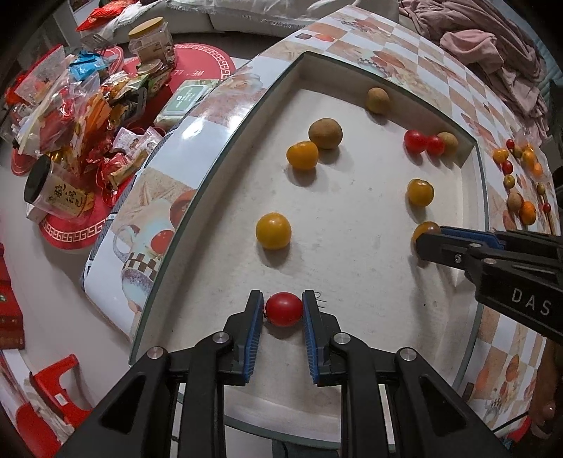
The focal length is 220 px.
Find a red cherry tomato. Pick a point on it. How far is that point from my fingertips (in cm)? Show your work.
Where the fingertips would meet: at (283, 297), depth ≈ 13.1 cm
Red cherry tomato: at (283, 308), depth ≈ 11.1 cm
Ahead = object depth − fingertip depth = 11.1 − 13.1 = -2.0 cm
Right of the fingertips ≈ 0.0 cm
Down from the fingertips ≈ 0.1 cm
Distance = √(ahead² + right² + down²) = √((-2.0)² + 0.0² + 0.1²) = 2.0 cm
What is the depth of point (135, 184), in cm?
14.8
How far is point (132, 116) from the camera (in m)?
0.311
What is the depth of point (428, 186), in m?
0.135
